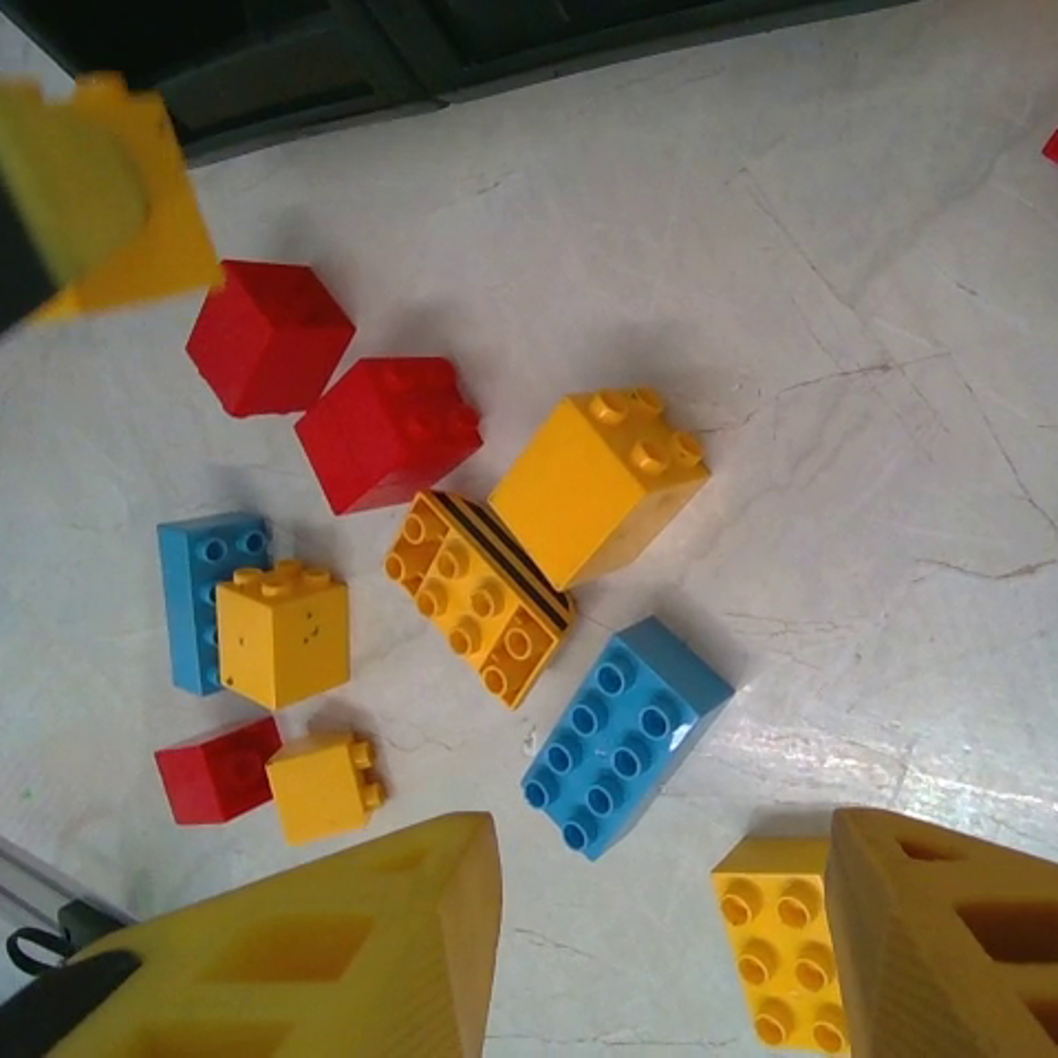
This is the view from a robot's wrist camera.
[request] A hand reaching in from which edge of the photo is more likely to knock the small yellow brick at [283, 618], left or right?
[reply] Left
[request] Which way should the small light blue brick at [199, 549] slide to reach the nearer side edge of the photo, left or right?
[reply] Left
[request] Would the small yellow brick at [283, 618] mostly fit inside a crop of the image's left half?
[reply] Yes
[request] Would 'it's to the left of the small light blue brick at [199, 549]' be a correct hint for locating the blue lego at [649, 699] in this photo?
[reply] No
